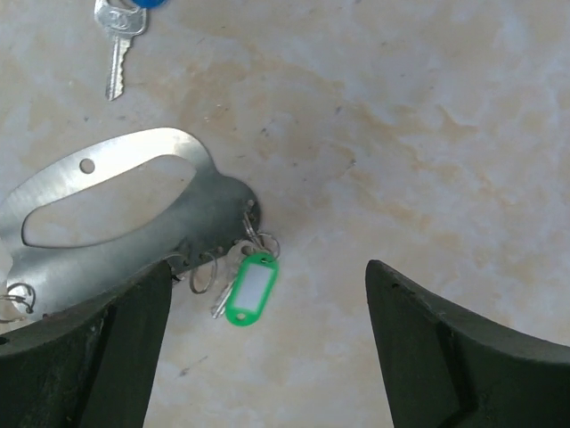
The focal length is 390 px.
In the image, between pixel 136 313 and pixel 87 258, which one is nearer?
pixel 136 313

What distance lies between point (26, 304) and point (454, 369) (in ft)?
0.768

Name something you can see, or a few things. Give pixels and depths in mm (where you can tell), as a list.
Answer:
- green-tagged key (251, 289): 230 mm
- keyring (196, 215)

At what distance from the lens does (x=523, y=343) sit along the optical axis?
76mm

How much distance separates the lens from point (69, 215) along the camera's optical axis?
209mm

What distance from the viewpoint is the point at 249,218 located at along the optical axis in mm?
219

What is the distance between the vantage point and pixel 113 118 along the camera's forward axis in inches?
7.85

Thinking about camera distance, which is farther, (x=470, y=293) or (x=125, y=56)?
(x=470, y=293)

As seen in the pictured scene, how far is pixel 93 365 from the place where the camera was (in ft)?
0.270

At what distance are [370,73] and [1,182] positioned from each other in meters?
0.206

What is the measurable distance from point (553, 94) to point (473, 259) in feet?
0.341

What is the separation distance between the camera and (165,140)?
0.205m

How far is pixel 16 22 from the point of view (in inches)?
7.26

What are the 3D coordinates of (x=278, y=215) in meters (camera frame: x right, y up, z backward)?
(-0.004, -0.001, -0.220)

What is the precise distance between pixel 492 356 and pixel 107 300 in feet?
0.287

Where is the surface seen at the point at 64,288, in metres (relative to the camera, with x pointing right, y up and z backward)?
(-0.128, -0.043, -0.219)

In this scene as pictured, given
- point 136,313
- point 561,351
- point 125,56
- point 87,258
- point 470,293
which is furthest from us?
point 470,293

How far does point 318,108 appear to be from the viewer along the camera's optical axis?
8.19 inches
